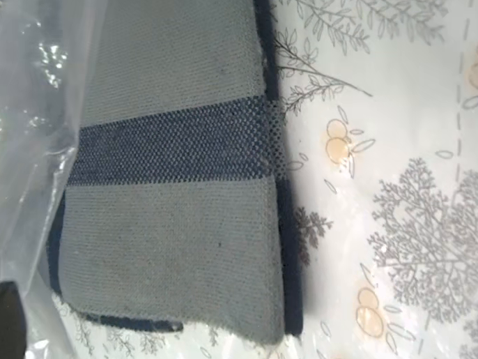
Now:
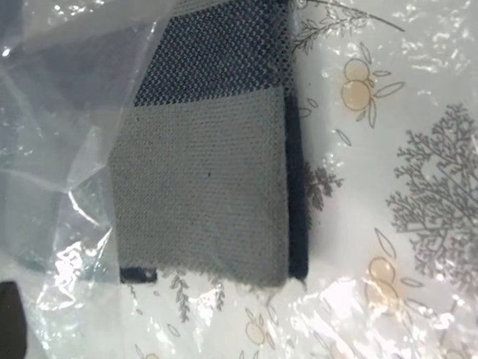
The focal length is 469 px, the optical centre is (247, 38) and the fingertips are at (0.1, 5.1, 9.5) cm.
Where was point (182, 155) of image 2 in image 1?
[198, 226]
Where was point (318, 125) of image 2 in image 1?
[309, 176]
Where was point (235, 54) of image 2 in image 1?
[235, 147]
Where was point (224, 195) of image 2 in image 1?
[232, 264]
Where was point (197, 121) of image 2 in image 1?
[209, 198]
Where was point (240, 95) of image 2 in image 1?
[240, 181]
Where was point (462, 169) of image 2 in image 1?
[425, 212]
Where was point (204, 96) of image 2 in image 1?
[213, 178]
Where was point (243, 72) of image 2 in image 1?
[242, 163]
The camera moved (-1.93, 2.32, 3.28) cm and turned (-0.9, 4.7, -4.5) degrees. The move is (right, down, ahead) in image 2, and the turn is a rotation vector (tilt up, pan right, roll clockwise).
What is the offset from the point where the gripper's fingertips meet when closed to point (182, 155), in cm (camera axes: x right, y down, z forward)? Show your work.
In image 1: (198, 226)
Lens distortion: small, but non-square pixels can throw off triangulation
Depth by eye ~ 18.5 cm
Right of the camera ~ -2.5 cm
Down from the camera ~ 4.3 cm
From the fingertips = (right, down, depth) - fingertips = (-2.5, 4.3, 18.5) - (0.1, 5.1, 9.5) = (-2.6, -0.8, 9.0) cm
Would the fingertips close on that exact spot? no
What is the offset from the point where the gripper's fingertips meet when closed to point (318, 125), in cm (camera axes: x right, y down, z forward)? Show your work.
In image 1: (309, 176)
Lens distortion: small
Corrected for the turn = (309, 176) rotated by (0.9, -4.7, 4.5) degrees = (259, 170)
Disparity in x = 259 - 318 = -59 px
Pixels from centre = 259 - 247 = 12 px
Depth = (focal length * move right - pixels from centre * move ahead) / disparity = (469 * (-1.93) - 12 * 3.28) / (-59) = (-905.17 - 39.36) / (-59) = -944.53 / (-59) = 16.0 cm
Right of the camera ~ 2.4 cm
Down from the camera ~ 2.8 cm
From the fingertips = (right, down, depth) - fingertips = (2.4, 2.8, 16.0) - (0.1, 5.1, 9.5) = (2.3, -2.3, 6.5) cm
Would the fingertips close on that exact spot? no
